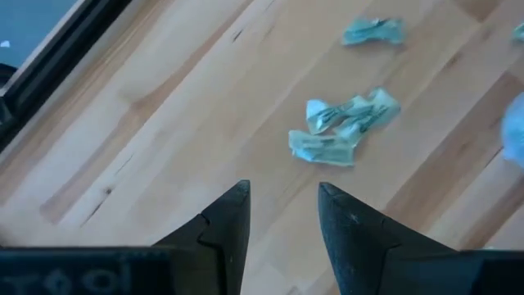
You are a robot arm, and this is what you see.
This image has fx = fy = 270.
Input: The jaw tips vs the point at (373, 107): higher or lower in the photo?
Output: Lower
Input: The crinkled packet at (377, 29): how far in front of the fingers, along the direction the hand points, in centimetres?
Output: 17.5 cm
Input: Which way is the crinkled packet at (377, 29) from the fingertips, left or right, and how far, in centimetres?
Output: Right by 9.6 cm
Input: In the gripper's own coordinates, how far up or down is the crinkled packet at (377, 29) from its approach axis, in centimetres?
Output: Up by 7.8 cm
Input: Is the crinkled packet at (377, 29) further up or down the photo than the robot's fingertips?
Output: Up
